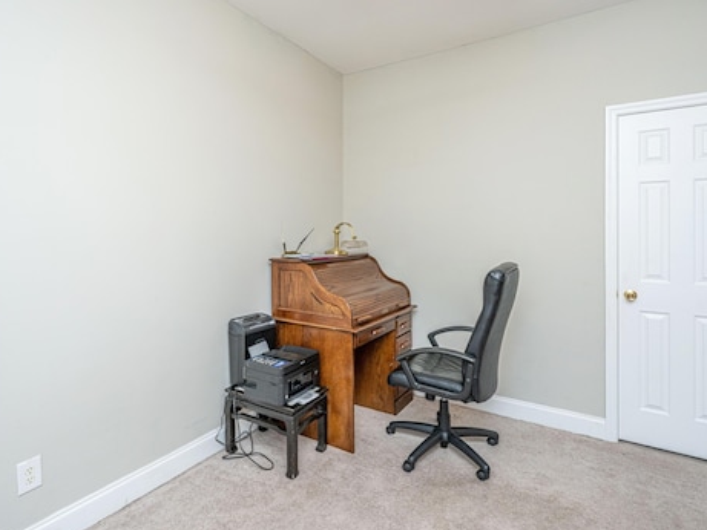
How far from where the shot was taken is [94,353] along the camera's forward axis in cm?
178

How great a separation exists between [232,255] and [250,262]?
166 mm

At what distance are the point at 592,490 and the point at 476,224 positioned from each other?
1731 mm

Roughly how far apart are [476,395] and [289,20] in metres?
2.57

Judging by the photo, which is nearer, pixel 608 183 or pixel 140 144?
pixel 140 144

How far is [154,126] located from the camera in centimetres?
201

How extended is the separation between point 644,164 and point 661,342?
3.53ft

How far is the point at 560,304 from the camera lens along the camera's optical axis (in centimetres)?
284

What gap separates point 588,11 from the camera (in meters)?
2.63

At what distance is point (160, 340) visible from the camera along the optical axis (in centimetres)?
208

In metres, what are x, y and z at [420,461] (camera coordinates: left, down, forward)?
(-0.37, 1.12, 2.39)

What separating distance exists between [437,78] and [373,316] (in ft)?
6.27

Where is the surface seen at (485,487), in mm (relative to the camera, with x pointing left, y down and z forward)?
(-665, 1140, 2174)

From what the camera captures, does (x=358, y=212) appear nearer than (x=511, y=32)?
No

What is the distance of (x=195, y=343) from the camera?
2.27 m

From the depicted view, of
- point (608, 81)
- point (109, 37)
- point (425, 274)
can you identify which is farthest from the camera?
point (425, 274)

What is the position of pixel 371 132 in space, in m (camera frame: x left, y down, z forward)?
(-0.14, -1.14, 3.47)

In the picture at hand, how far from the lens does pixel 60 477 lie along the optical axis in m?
1.67

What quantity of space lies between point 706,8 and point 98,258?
3490mm

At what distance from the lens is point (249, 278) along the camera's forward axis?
2632 mm

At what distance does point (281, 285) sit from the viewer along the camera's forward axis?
2.73 m

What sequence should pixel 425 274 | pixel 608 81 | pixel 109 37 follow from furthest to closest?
pixel 425 274 > pixel 608 81 > pixel 109 37

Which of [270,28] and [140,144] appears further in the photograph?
[270,28]
